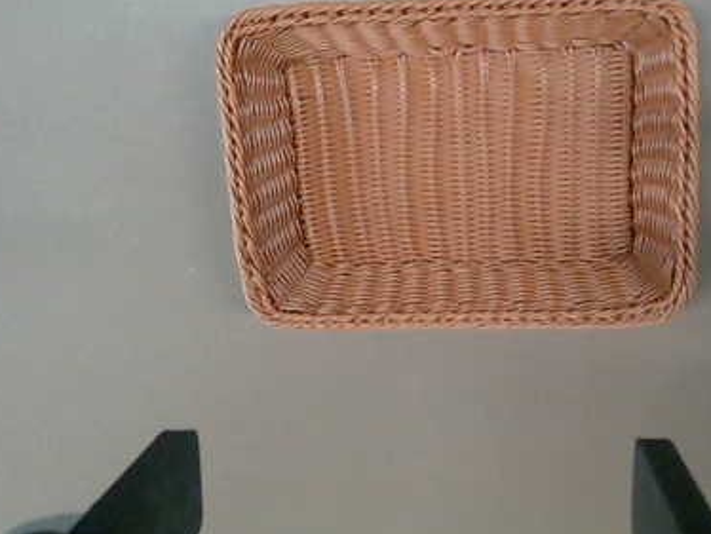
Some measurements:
fingertips to the brown basket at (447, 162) along approach axis: 17.3 inches
gripper line to the brown basket, vertical (wrist cam): Up: 2.1 inches
